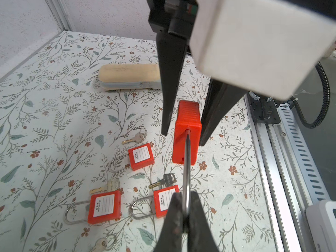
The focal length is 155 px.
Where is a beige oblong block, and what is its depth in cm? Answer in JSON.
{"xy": [129, 77], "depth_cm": 42.9}
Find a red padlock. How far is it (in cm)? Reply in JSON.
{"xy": [187, 139], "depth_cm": 11.0}
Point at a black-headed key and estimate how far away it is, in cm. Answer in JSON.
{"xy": [164, 180], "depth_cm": 30.5}
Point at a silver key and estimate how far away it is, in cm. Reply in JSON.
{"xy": [135, 138], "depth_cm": 35.8}
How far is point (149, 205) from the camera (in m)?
0.280
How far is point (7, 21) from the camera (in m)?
0.490
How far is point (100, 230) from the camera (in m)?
0.253
